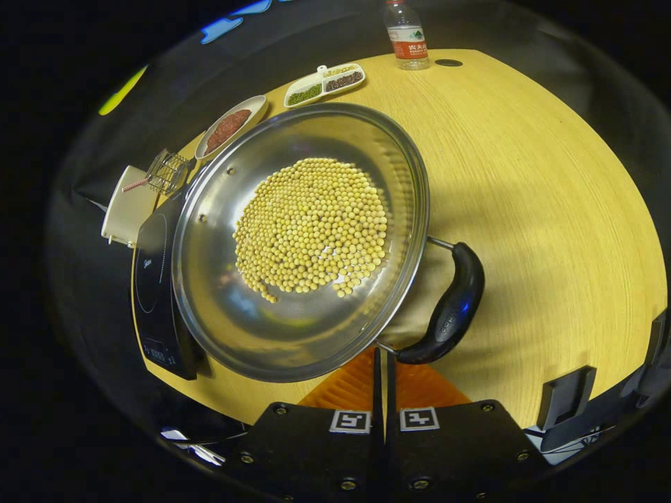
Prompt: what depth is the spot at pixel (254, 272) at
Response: It's roughly 23.5 centimetres from the lens.

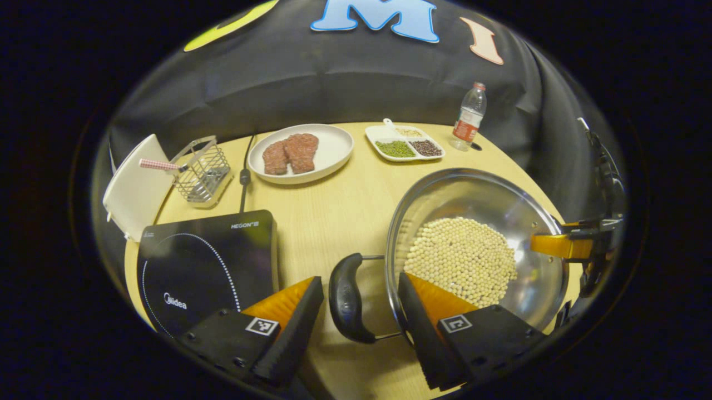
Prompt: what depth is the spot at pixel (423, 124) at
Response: It's roughly 50.6 centimetres from the lens.

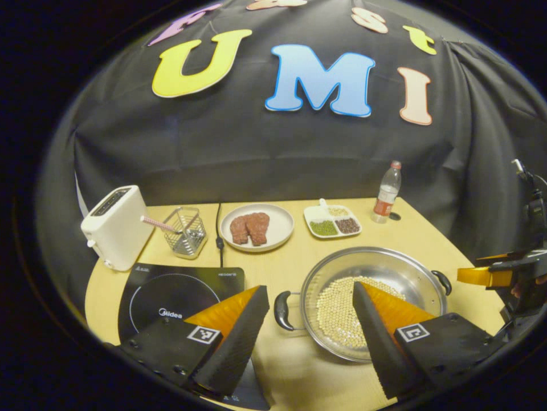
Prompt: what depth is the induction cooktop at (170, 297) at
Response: It's roughly 26.7 centimetres from the lens.

